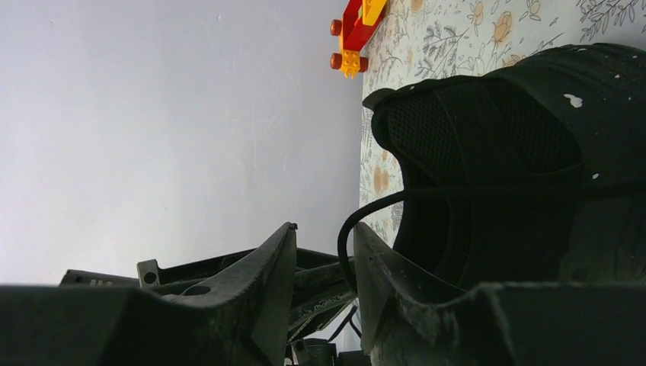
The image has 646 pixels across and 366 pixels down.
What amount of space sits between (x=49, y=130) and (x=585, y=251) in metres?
0.84

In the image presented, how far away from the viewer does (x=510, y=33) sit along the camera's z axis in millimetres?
220

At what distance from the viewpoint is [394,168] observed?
0.45 m

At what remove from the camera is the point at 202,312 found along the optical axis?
45 millimetres

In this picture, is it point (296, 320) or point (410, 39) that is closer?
point (296, 320)

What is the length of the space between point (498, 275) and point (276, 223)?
658mm

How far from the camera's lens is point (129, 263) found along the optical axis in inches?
28.69

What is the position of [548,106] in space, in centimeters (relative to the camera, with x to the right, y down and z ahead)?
(8.0, -2.9, 11.7)

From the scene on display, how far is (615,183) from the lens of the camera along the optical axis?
11.3cm

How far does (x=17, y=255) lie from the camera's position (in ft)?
2.27

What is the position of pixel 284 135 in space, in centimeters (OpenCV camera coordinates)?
(-9.0, -11.1, 71.2)

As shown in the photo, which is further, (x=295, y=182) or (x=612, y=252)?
(x=295, y=182)

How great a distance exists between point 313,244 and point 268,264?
69.2cm

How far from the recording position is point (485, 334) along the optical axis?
0.03 metres

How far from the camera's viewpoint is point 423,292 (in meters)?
0.07

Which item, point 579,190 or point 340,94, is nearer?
point 579,190

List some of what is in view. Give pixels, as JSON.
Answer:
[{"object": "lace strand", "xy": [367, 210]}]

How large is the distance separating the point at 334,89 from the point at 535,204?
24.70 inches
